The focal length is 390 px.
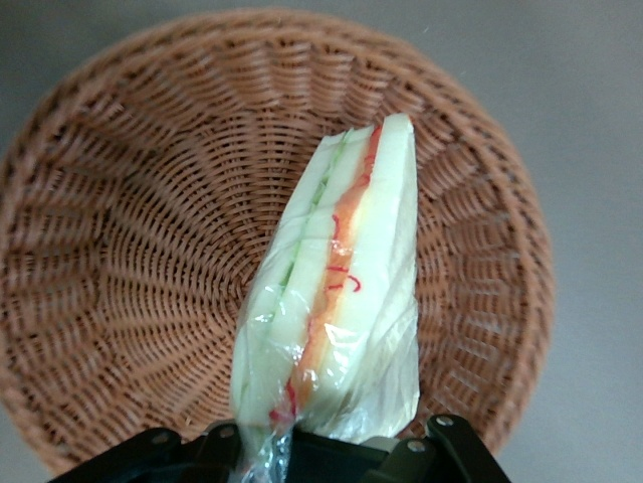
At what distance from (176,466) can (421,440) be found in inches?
2.58

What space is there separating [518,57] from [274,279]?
0.693 feet

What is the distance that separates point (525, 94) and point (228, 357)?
25.0 cm

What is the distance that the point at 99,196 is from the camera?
0.213 m

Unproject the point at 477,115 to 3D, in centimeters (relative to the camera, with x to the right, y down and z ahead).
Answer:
(7.7, -6.6, 19.6)

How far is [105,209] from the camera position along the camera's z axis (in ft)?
0.721

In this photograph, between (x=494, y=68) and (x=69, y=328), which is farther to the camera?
(x=494, y=68)

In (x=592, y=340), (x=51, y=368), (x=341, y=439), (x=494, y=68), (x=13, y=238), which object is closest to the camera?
(x=341, y=439)

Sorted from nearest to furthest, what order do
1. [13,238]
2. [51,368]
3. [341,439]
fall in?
[341,439] < [13,238] < [51,368]

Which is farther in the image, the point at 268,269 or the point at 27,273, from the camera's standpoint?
the point at 27,273

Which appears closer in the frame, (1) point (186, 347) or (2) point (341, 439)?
(2) point (341, 439)

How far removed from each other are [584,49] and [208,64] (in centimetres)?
22.3

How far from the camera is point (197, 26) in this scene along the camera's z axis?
17.6 cm

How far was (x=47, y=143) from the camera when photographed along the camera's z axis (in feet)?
0.590

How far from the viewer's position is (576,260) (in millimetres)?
257

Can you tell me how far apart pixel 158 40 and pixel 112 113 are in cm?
4.2

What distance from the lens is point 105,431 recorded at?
218mm

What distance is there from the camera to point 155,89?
0.191 meters

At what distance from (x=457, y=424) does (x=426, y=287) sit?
135 mm

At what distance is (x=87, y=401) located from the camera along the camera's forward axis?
0.712ft

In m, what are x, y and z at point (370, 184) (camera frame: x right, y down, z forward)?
(0.018, -0.024, 0.152)

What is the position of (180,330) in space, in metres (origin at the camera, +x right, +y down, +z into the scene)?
(-0.089, 0.052, 0.241)

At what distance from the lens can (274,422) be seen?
11.7cm
